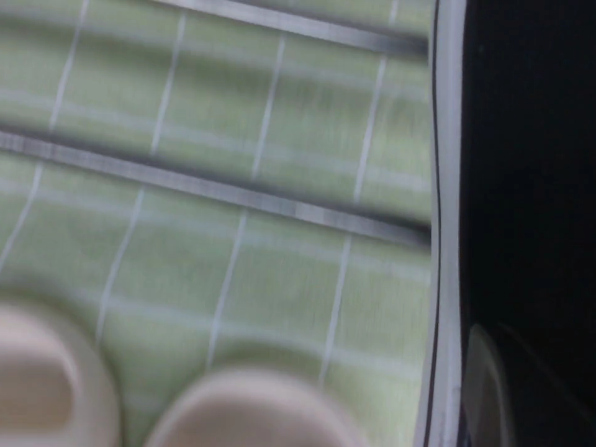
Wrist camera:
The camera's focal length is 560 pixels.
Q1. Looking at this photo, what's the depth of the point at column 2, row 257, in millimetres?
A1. 249 millimetres

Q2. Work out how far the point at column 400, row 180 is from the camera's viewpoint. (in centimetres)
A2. 25.5 centimetres

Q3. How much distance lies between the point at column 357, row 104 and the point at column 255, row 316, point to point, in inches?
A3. 4.2 inches

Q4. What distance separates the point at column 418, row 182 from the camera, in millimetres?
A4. 254 millimetres

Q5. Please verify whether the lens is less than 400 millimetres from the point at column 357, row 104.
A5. yep

